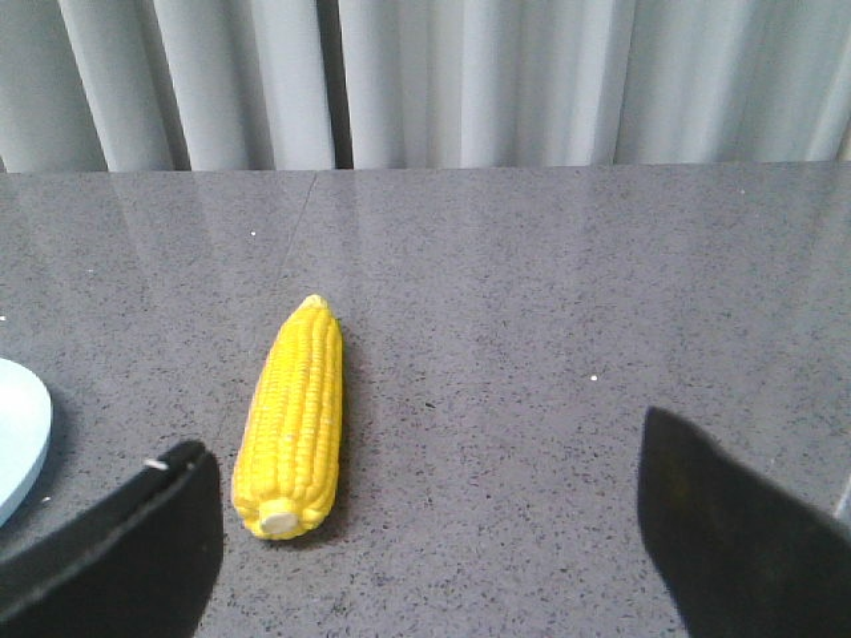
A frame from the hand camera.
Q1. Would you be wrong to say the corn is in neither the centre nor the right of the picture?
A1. no

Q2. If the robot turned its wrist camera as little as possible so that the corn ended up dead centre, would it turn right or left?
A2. left

